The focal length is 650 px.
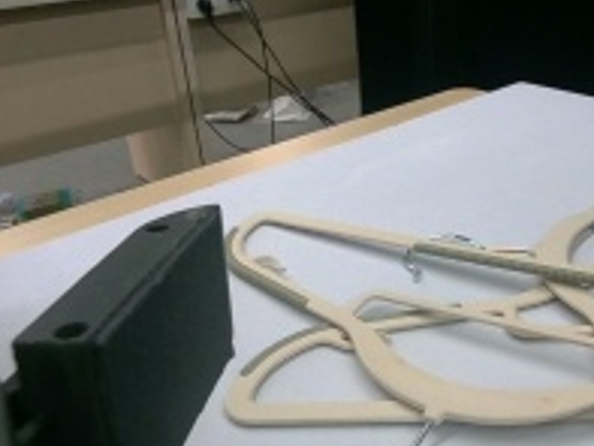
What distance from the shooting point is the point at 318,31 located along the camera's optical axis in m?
1.877

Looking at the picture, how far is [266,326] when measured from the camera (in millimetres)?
365

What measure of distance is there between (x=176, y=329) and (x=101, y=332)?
0.016m

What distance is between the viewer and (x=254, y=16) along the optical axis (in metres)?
1.765

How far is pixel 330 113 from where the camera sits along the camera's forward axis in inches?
79.05

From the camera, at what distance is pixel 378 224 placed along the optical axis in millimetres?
455

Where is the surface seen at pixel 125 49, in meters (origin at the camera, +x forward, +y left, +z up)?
(1.673, 0.408, 0.424)

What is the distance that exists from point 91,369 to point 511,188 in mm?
454

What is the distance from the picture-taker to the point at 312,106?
76.45 inches

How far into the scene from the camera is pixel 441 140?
1.935ft

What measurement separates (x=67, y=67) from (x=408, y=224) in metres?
1.377

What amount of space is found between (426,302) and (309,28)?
162.6 cm

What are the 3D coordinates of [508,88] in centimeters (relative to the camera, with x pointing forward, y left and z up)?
(70.3, -23.7, 15.1)

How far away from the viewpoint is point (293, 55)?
6.145 feet

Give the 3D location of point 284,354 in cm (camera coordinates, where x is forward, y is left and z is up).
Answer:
(33.7, 0.4, -6.5)

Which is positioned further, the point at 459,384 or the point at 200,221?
the point at 459,384

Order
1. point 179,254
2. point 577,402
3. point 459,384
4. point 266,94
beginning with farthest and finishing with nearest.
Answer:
point 266,94, point 459,384, point 577,402, point 179,254

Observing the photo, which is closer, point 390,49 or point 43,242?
point 43,242

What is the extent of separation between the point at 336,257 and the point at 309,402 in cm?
13.5

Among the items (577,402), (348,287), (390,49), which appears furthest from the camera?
(390,49)

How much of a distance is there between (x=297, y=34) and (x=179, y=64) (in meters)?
0.340

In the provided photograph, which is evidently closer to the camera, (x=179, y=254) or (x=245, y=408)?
(x=179, y=254)

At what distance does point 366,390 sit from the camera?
1.008 ft
